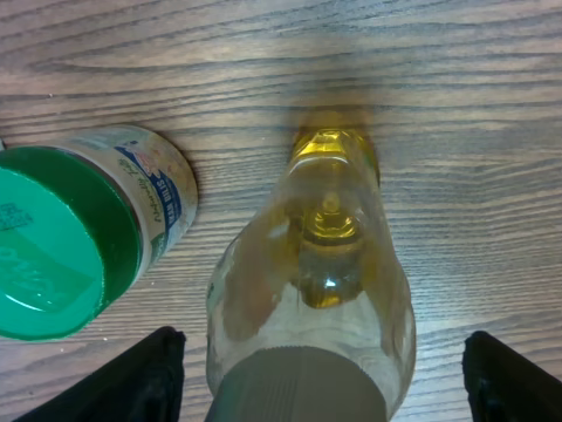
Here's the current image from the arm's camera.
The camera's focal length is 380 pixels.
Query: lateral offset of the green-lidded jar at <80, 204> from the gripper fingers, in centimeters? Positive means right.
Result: -8.3
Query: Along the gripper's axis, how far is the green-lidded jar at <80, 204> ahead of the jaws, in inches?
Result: 1.6
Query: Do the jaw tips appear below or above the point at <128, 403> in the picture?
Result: above
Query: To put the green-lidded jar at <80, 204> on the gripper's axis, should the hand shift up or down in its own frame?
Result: up
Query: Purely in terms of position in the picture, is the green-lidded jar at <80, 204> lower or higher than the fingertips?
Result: higher
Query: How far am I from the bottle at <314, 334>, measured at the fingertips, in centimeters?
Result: 3.2
